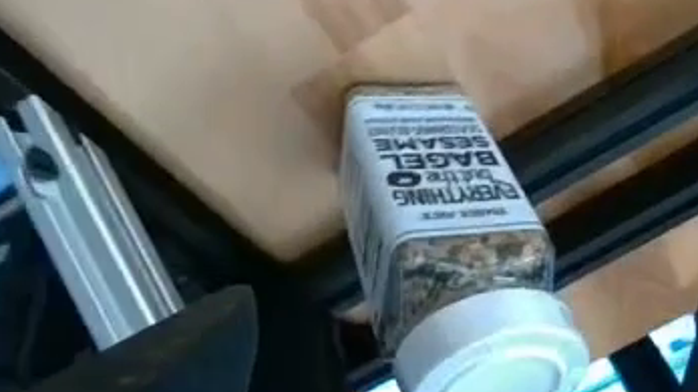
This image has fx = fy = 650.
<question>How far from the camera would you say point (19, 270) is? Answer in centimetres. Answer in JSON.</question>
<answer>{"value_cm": 33.3}</answer>
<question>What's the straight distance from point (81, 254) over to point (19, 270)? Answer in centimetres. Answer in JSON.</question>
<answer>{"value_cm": 16.1}</answer>
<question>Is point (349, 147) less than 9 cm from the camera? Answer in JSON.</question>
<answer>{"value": false}</answer>
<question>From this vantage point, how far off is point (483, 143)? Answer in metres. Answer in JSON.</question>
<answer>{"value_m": 0.192}</answer>
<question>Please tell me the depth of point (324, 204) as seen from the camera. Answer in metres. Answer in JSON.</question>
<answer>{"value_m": 0.248}</answer>
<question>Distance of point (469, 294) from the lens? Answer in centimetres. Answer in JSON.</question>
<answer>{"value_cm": 14.9}</answer>
